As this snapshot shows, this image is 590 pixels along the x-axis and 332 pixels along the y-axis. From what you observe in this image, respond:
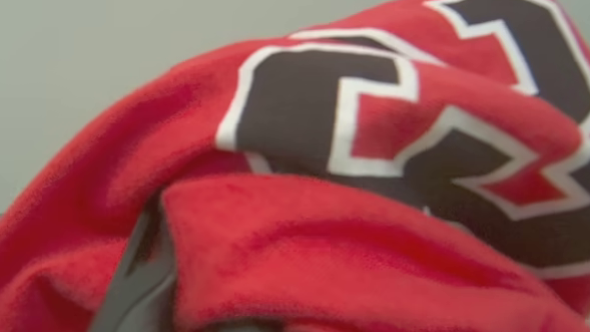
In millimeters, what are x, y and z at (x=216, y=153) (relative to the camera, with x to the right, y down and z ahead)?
(-14, -2, 90)

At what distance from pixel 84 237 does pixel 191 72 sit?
42mm

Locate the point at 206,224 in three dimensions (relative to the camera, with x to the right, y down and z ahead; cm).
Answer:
(-1.5, 1.0, 8.2)

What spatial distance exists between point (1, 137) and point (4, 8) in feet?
0.793

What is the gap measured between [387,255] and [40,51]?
76.7 centimetres

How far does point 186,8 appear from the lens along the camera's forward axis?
675mm

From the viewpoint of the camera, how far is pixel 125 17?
2.233ft

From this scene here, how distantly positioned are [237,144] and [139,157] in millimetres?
21

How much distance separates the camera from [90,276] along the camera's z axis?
0.304ft

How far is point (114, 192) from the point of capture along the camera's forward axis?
9.5cm

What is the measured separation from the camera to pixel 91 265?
94 millimetres

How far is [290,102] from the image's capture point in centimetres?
9.0

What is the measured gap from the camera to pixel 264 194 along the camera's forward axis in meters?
0.085

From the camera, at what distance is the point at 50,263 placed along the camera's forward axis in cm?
9.4

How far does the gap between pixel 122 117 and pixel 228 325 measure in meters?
0.045

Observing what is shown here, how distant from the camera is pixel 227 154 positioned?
3.52 inches

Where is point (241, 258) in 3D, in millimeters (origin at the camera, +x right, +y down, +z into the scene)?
(-8, 14, 78)

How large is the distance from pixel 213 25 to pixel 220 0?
36 mm
